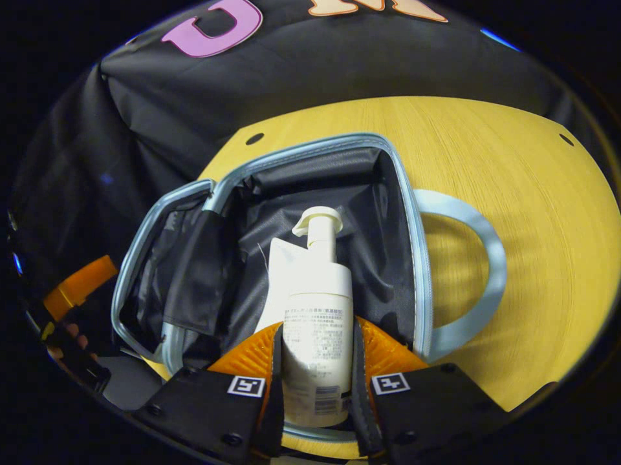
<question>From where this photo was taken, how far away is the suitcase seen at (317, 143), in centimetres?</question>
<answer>approximately 22.1 centimetres</answer>
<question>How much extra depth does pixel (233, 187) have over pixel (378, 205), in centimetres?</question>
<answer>approximately 4.9 centimetres</answer>
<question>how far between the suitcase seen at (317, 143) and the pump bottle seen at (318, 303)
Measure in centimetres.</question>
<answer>approximately 19.5 centimetres</answer>
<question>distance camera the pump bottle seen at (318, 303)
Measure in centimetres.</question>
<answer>approximately 11.4 centimetres</answer>
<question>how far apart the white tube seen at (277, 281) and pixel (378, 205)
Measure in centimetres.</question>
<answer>approximately 14.2 centimetres</answer>
